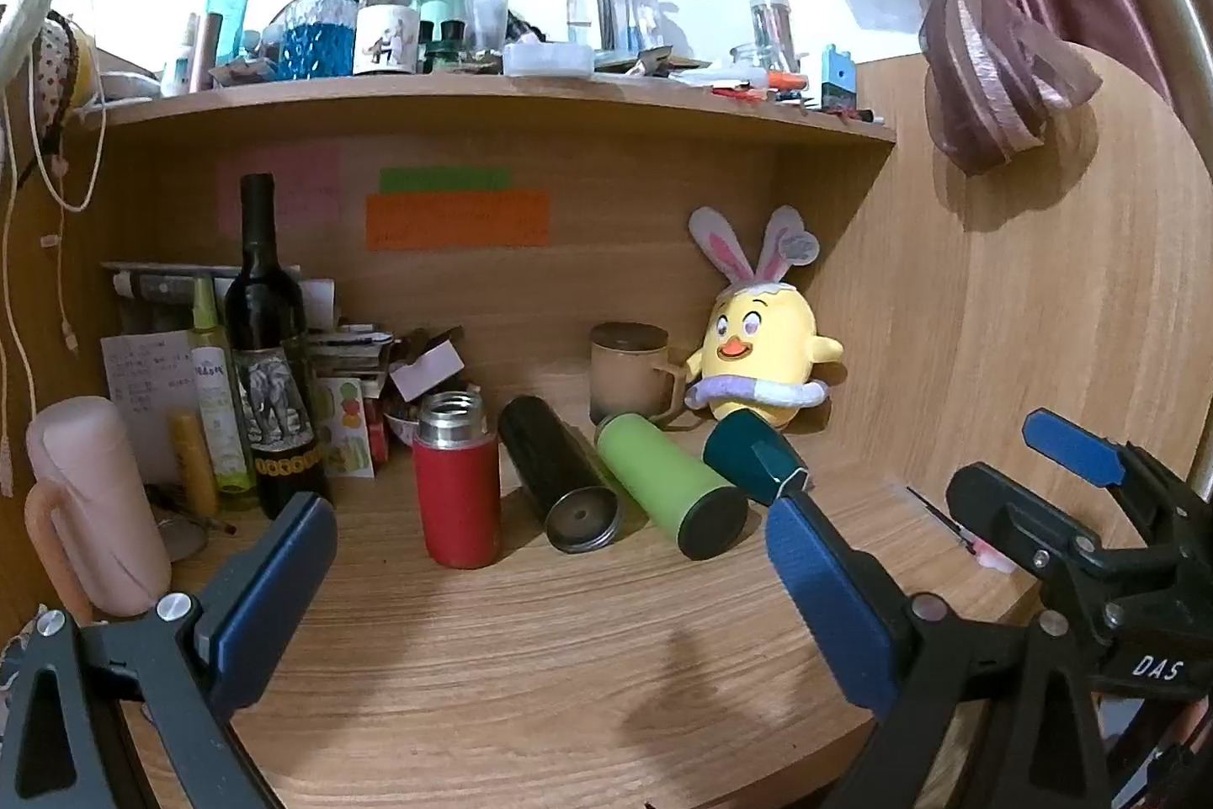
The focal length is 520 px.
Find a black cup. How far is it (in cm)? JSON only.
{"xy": [556, 483], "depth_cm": 39.5}
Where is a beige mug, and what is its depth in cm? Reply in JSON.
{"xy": [627, 369], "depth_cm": 56.8}
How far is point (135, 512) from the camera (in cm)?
26.0
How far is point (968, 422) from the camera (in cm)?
37.5
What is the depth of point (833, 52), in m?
0.447
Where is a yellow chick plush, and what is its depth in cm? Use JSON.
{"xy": [763, 353], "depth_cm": 54.8}
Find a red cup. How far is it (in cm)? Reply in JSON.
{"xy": [459, 488], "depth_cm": 34.7}
